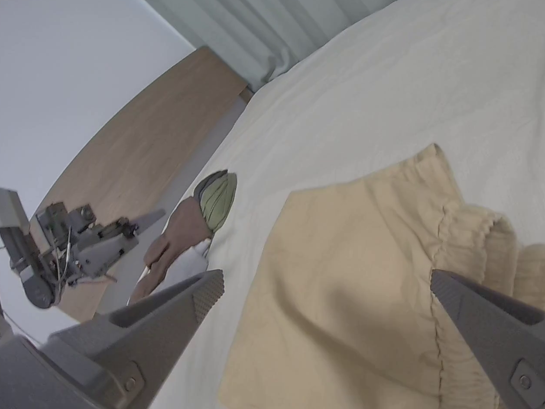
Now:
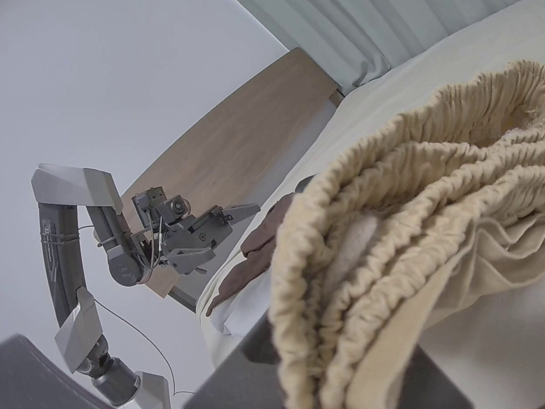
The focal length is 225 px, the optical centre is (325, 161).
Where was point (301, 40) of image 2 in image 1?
[207, 38]
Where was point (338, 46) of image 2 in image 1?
[244, 42]
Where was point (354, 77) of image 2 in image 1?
[262, 73]
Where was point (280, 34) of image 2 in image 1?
[186, 31]
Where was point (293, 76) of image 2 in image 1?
[200, 75]
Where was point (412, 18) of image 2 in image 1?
[315, 10]
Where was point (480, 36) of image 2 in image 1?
[377, 22]
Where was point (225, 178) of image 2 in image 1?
[131, 190]
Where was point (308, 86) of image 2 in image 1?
[215, 85]
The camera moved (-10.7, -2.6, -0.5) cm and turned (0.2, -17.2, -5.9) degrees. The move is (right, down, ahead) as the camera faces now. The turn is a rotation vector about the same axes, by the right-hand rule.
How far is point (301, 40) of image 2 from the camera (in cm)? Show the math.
In image 1: (207, 38)
Lens distortion: too large to triangulate
Estimated depth ≈ 130.4 cm
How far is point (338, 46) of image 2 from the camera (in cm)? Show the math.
In image 1: (244, 42)
Lens distortion: too large to triangulate
Estimated depth ≈ 125.0 cm
